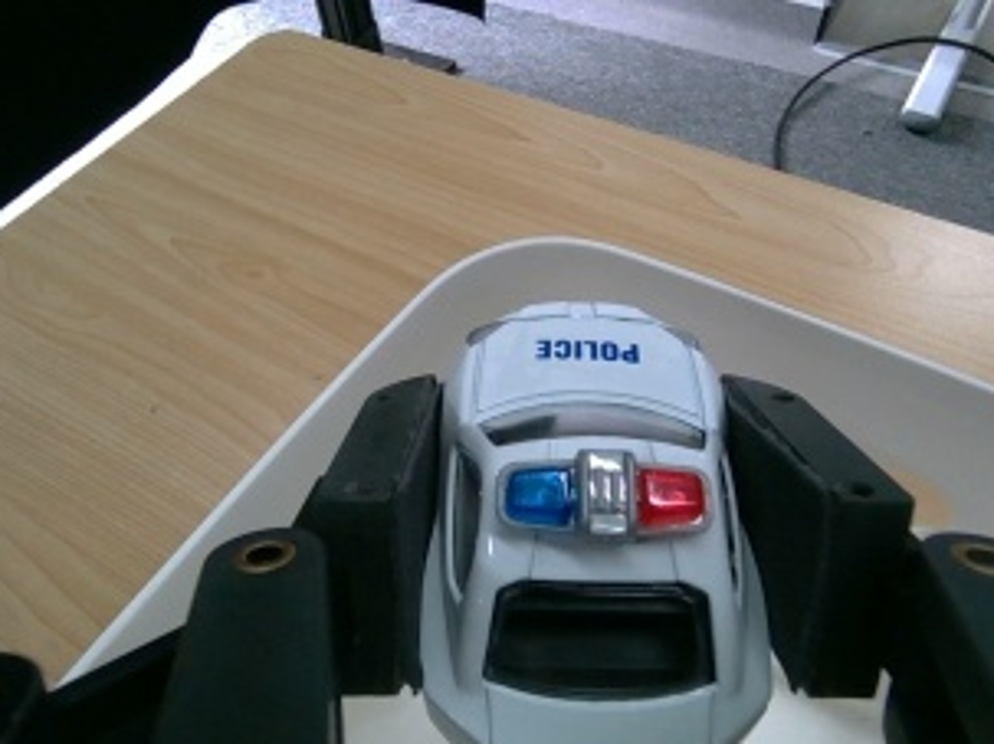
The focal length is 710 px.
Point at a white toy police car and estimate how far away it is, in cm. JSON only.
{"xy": [598, 640], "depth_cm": 8.0}
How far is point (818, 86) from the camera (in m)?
1.482
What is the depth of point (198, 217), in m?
0.409
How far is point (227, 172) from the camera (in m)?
0.431
